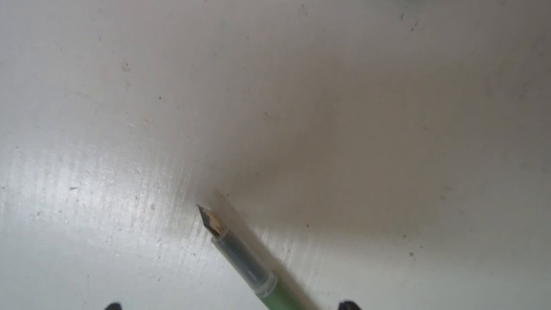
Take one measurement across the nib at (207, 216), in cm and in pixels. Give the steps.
Real size ≈ 1.5 cm
Opposite edges: (197, 205), (222, 234)
Apparent size = √((222 - 197)² + (234 - 205)²) = 38 px
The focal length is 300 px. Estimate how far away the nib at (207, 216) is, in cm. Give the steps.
Depth = focal length · real size / apparent size = 300 · 1.5 / 38 = 11.8 cm
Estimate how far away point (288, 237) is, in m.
0.13
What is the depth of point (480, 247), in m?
0.13
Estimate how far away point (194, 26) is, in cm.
10.9
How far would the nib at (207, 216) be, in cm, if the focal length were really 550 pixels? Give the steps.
Depth = focal length · real size / apparent size = 550 · 1.5 / 38 = 21.7 cm
